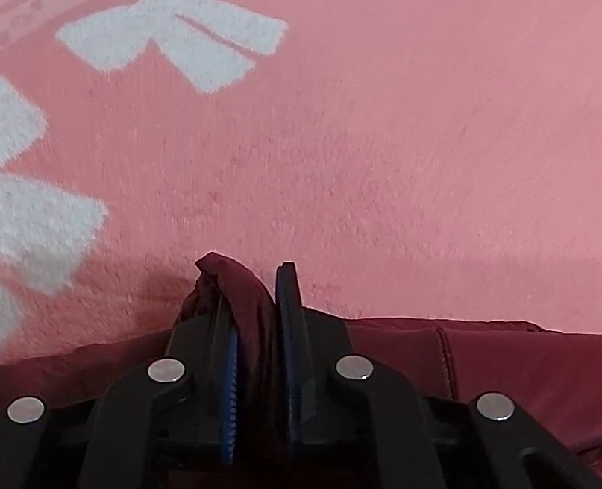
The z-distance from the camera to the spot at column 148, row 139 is 16.6cm.
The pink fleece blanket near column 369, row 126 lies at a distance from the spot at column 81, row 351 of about 15.6cm.
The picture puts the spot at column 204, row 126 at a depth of 17.8cm.
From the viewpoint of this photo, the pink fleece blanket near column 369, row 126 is 20.8cm away.
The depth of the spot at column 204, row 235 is 15.3cm.
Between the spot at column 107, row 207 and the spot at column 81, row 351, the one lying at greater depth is the spot at column 107, row 207.
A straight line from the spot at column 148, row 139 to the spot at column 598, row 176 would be 25.5cm long.
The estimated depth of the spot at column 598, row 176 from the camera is 23.9cm.
